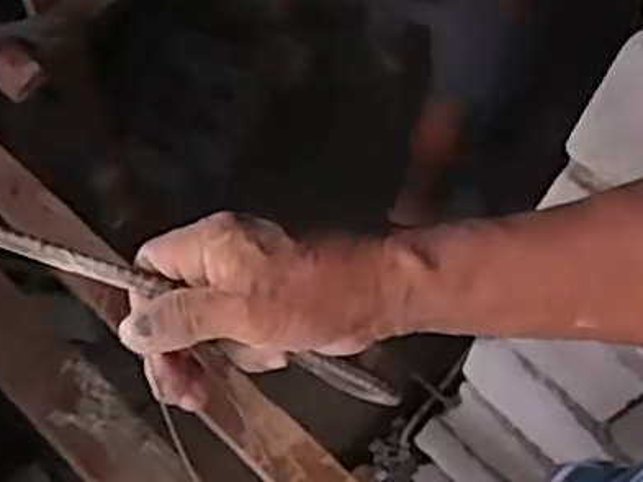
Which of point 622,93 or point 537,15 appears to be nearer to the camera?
point 622,93

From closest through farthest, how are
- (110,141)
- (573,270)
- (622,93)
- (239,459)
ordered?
(573,270)
(622,93)
(239,459)
(110,141)

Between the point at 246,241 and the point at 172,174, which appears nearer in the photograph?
the point at 246,241

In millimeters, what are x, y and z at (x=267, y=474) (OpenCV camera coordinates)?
(-77, 329, 1438)

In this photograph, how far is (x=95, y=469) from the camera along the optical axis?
1390 mm

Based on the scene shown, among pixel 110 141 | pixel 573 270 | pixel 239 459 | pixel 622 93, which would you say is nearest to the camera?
pixel 573 270

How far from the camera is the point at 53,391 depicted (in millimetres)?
1471

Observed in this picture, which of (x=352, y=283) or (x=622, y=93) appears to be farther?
(x=622, y=93)

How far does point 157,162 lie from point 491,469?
4.031 ft

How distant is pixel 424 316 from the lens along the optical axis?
48.7 cm

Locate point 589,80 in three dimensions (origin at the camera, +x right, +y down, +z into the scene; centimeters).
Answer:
(63.1, -37.9, 242.0)

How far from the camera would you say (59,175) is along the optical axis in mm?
2446

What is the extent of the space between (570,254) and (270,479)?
104.5cm

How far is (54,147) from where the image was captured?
242.1 centimetres

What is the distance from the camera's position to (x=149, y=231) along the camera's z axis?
8.550ft

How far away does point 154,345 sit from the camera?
0.476m

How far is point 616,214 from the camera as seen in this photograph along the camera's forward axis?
0.461 m

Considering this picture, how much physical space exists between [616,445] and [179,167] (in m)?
1.521

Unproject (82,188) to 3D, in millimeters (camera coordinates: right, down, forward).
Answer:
(-591, -129, 2472)

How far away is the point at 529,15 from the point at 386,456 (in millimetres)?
1004

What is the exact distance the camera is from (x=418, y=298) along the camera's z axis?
0.477 meters

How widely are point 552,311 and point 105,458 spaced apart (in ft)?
3.350

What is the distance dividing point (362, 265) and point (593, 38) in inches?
76.94
